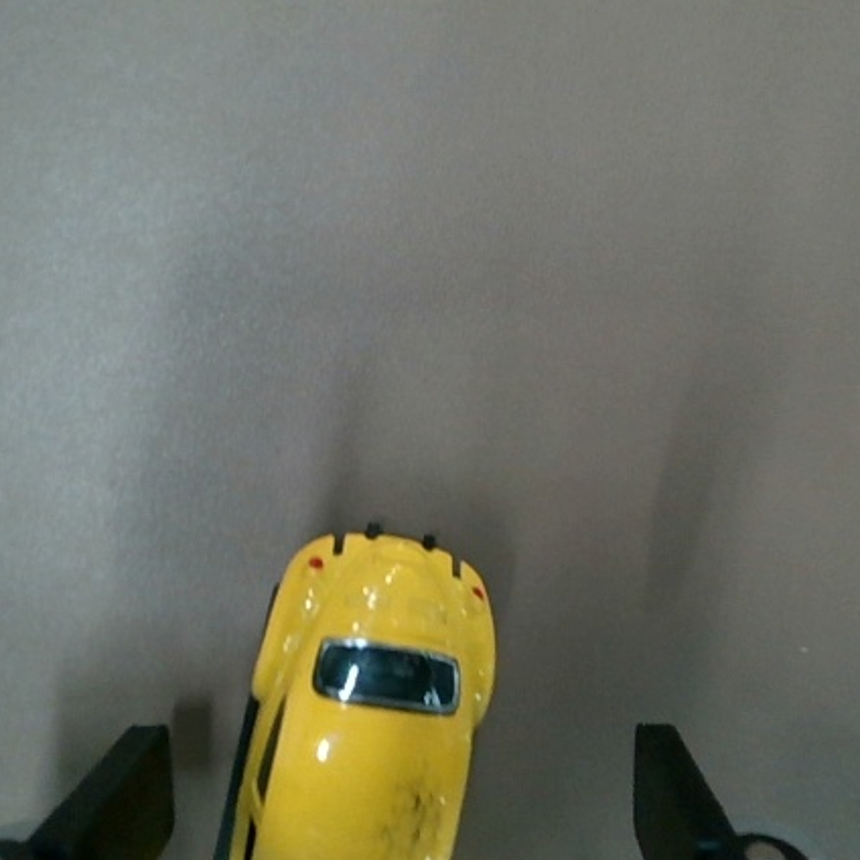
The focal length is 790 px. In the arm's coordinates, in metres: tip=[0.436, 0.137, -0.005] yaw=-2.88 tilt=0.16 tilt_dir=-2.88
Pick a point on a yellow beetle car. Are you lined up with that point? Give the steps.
Yellow beetle car: pixel (374, 668)
Going straight down, the gripper lands at: (405, 740)
Offset right in the image ≈ -0.008 m
Offset up in the image ≈ 0.028 m
Image right, in the arm's axes = (cos(yaw), sin(yaw)) = (cos(-2.88), sin(-2.88)) = (-0.966, -0.259)
Image up, in the arm's axes = (-sin(yaw), cos(yaw)) = (0.259, -0.966)
Move = offset right × image right + offset up × image up = -0.008 × (-0.966, -0.259) + 0.028 × (0.259, -0.966) = (0.015, -0.025) m
New position = tip + move = (0.436, 0.137) + (0.015, -0.025) = (0.451, 0.112) m
Length of the move = √(0.015² + (-0.025)²) = 0.029 m
Lined up (within 0.02 m)? 0.029 ≥ 0.02, so no
